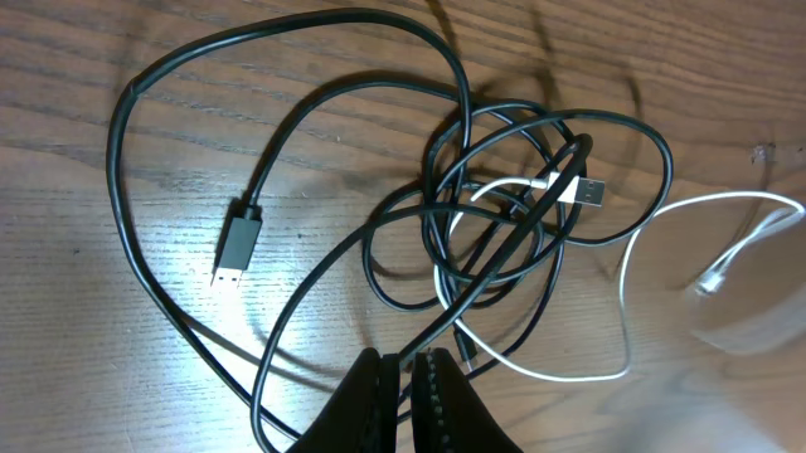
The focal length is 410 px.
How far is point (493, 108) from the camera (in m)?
0.20
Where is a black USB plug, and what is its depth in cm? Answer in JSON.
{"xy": [242, 228], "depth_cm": 18.7}
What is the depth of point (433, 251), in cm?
22.3
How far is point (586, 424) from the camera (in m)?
0.40
